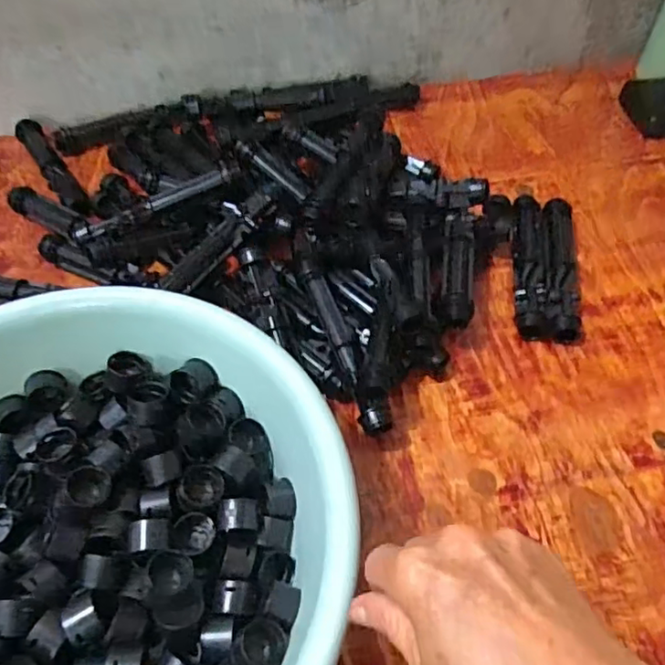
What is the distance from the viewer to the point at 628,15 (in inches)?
26.94

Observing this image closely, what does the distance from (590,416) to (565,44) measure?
1.529 feet

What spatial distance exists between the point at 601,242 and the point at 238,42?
40.0 cm

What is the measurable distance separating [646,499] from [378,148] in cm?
35.0

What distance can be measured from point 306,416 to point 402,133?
40.3cm

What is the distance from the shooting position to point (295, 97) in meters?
0.626

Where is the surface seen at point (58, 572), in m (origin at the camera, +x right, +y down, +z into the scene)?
(-0.146, 0.128, 0.332)

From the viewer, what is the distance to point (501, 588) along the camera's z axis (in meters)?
0.222

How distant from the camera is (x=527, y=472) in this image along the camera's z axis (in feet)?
1.414

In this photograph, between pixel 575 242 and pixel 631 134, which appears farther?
pixel 631 134

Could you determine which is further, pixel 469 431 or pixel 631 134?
pixel 631 134

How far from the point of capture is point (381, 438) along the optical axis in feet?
1.447

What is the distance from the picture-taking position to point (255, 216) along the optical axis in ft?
1.682

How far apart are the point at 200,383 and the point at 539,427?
0.243 meters

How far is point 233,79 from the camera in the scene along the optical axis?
25.76 inches

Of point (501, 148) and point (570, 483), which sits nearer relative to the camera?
point (570, 483)

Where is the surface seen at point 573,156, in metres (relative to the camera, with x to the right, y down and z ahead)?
(0.242, -0.177, 0.627)

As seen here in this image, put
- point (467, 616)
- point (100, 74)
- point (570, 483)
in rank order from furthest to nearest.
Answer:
1. point (100, 74)
2. point (570, 483)
3. point (467, 616)

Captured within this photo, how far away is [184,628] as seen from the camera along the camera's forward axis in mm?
329

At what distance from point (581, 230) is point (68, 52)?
0.512 meters

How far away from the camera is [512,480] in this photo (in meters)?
0.427

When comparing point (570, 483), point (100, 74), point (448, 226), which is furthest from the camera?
point (100, 74)

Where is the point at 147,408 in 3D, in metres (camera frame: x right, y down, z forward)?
(-0.115, 0.047, 0.386)
